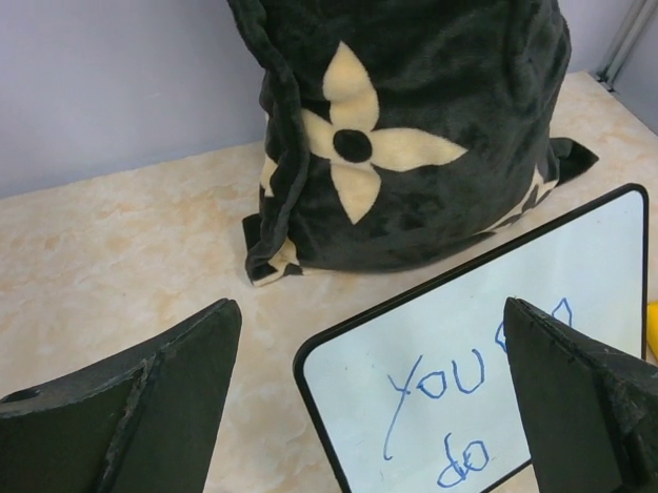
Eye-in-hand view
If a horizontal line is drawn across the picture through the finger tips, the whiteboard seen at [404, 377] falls below it.
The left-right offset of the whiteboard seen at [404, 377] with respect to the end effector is 2.2 cm to the right.
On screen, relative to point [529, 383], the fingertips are higher.
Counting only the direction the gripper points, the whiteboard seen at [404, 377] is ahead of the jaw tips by 4.8 cm.
